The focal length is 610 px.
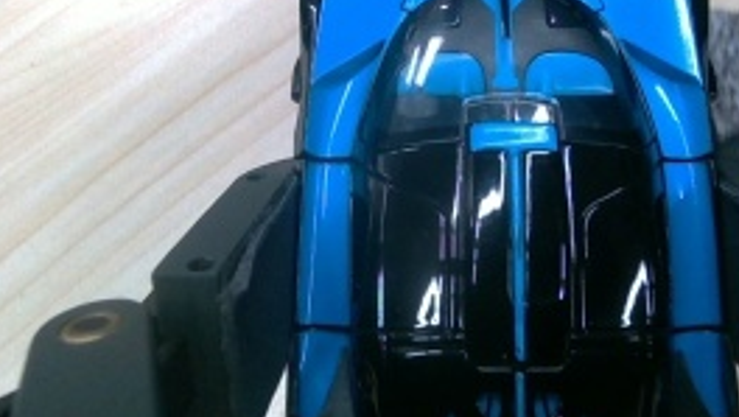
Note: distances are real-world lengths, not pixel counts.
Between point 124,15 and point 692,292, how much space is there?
0.211 metres

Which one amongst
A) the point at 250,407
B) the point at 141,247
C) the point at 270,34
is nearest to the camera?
the point at 250,407

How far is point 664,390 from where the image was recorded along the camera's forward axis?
0.077 metres

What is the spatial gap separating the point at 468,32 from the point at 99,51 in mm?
173

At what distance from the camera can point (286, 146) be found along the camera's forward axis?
206mm

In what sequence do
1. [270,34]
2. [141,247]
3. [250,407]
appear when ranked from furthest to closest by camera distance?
1. [270,34]
2. [141,247]
3. [250,407]

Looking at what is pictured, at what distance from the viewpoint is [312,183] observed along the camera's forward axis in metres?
0.086

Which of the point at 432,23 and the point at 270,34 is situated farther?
the point at 270,34

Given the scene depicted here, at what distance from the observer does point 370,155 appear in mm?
86

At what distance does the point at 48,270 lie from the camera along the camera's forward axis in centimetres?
19.2

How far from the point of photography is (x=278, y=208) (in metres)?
0.082

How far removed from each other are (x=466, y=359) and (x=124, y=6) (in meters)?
0.199

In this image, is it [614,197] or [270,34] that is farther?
[270,34]

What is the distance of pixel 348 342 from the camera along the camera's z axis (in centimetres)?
8.3

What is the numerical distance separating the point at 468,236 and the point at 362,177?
0.056 feet

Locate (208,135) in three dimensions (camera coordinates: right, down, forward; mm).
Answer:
(-52, -24, 207)

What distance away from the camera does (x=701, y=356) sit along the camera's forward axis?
2.97 inches

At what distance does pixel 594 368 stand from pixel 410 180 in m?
0.035

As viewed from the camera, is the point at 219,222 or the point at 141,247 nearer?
the point at 219,222

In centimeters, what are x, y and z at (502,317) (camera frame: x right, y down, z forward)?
(1.7, 1.4, 7.9)

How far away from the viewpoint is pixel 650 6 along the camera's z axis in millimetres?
80

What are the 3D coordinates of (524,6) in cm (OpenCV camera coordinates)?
(2.2, -2.9, 8.4)
